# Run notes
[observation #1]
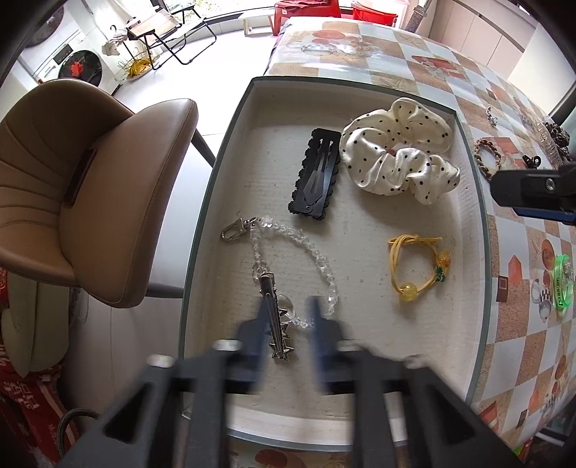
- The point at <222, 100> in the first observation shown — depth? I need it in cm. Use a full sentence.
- The distance between the lens and the point at <222, 100> in the first observation shown is 95.5 cm.
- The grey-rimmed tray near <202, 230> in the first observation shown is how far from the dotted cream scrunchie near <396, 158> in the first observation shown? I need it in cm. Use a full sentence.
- From the dotted cream scrunchie near <396, 158> in the first observation shown to the grey-rimmed tray near <202, 230> in the first observation shown it is 14.7 cm.
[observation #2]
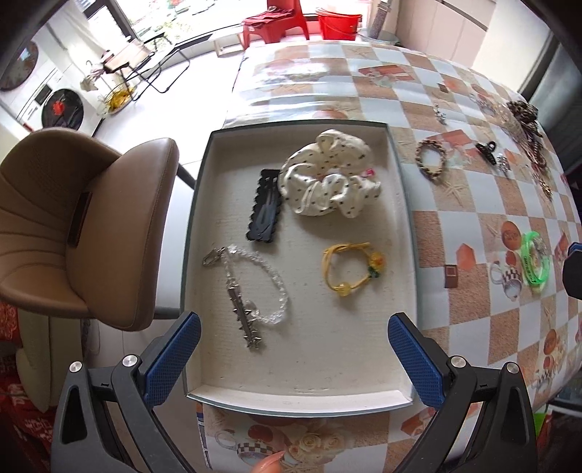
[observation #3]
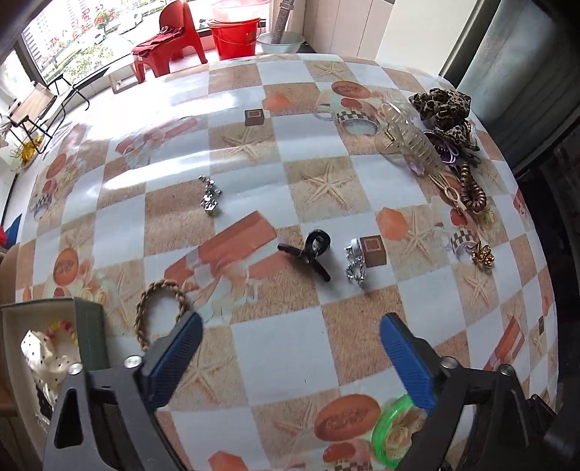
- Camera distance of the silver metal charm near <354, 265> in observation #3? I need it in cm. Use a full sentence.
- Seen from the camera, the silver metal charm near <354, 265> in observation #3 lies at a depth of 17.1 cm.
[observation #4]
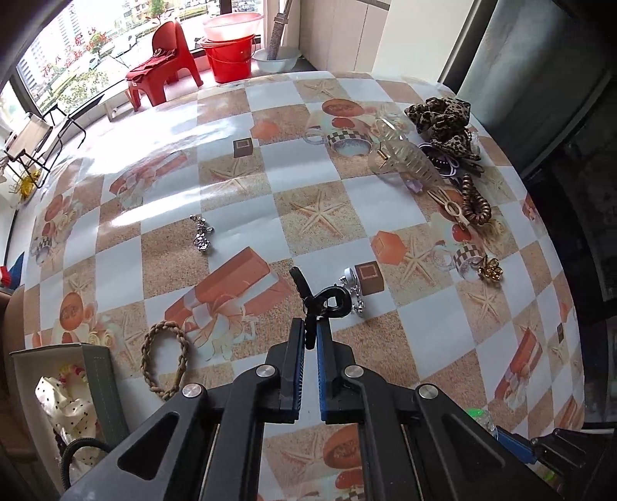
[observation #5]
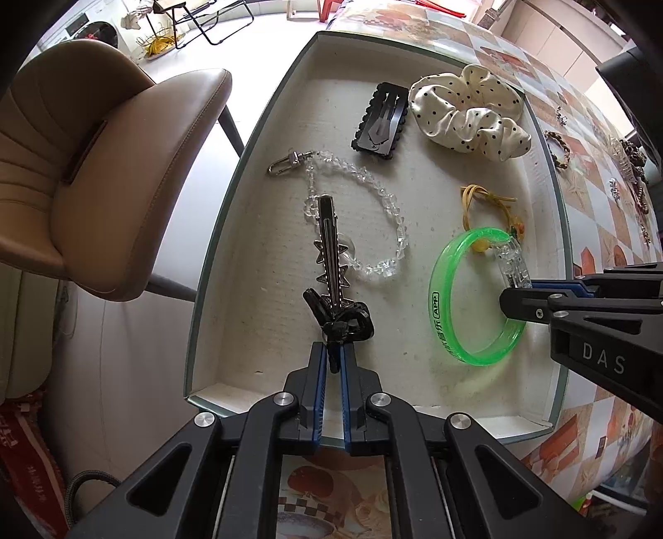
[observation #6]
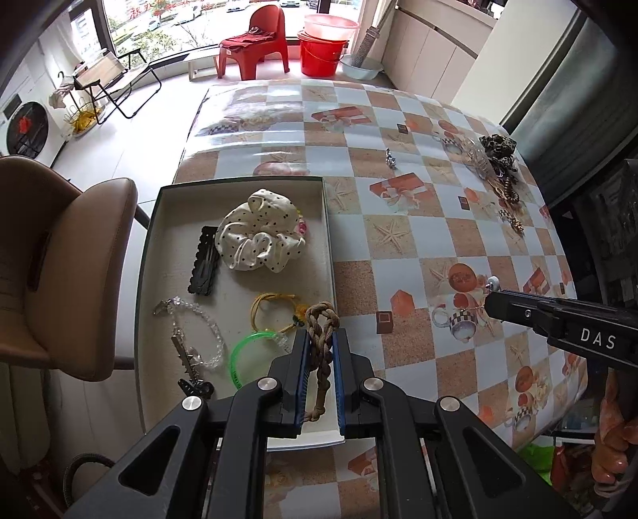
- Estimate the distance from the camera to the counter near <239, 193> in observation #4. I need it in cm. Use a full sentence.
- The z-distance from the camera to the counter near <239, 193> in observation #4 is 20.1 cm.
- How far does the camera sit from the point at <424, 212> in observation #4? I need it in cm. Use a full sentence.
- Relative to the camera, the point at <424, 212> in observation #4 sits at a depth of 21.0 cm.
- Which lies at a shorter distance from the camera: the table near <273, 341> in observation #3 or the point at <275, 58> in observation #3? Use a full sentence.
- The table near <273, 341> in observation #3 and the point at <275, 58> in observation #3 differ in depth, and the closer of them is the table near <273, 341> in observation #3.
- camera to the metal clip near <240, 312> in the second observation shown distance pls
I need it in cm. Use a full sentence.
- The estimated depth of the metal clip near <240, 312> in the second observation shown from the camera is 20.3 cm.
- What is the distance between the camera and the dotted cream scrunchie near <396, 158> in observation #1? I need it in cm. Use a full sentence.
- The scene depth at the dotted cream scrunchie near <396, 158> in observation #1 is 14.2 cm.
